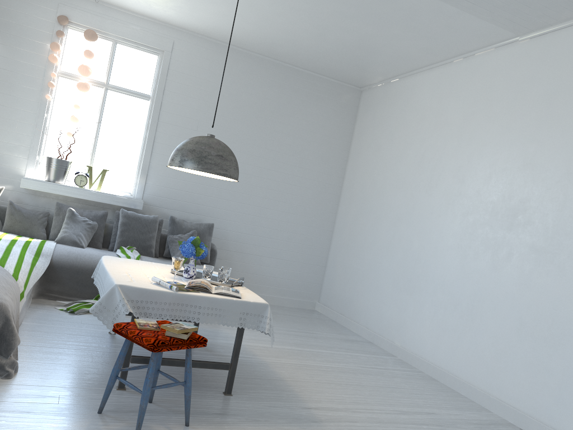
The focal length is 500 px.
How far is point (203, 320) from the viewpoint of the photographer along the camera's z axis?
349cm

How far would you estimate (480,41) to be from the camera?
5.40 metres

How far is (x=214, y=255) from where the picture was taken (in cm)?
696

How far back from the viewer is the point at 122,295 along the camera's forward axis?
3.27 meters

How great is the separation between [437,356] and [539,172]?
2.18 meters

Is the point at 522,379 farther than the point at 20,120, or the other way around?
the point at 20,120

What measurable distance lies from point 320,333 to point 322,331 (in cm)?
16

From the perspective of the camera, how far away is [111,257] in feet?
14.6

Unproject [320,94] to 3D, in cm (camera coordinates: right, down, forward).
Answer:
(54, -204, 783)

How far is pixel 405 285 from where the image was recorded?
6.12 m

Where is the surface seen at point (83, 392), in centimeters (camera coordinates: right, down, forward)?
(-132, 109, 321)

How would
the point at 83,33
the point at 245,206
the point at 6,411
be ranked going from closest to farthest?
the point at 6,411
the point at 83,33
the point at 245,206

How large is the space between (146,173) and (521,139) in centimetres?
474

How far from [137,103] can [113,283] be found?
4188 mm

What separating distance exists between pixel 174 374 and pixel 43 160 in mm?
4057

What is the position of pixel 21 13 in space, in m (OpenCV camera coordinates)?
(-3.32, -2.64, 6.22)

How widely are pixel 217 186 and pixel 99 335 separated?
3.33 metres

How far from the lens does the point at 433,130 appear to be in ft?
20.2

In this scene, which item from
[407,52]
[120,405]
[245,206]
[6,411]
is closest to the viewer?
[6,411]

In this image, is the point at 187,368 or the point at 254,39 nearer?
the point at 187,368

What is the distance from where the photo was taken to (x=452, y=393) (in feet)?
16.1

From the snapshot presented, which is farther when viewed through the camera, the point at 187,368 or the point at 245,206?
the point at 245,206

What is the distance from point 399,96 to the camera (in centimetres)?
702
